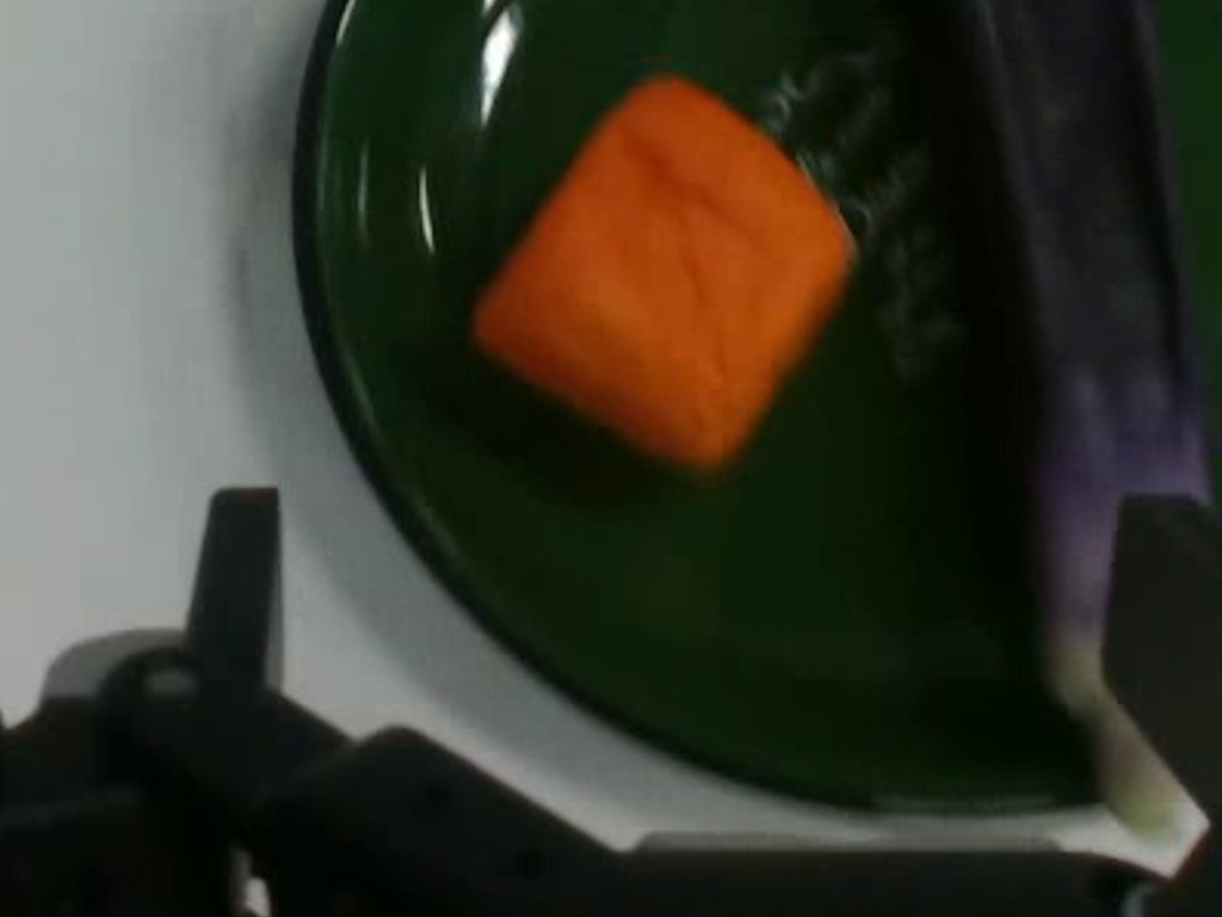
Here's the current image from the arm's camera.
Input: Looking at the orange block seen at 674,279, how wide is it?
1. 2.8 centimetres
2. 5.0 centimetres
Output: 2
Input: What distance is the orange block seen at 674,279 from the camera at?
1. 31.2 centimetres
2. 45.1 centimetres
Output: 1
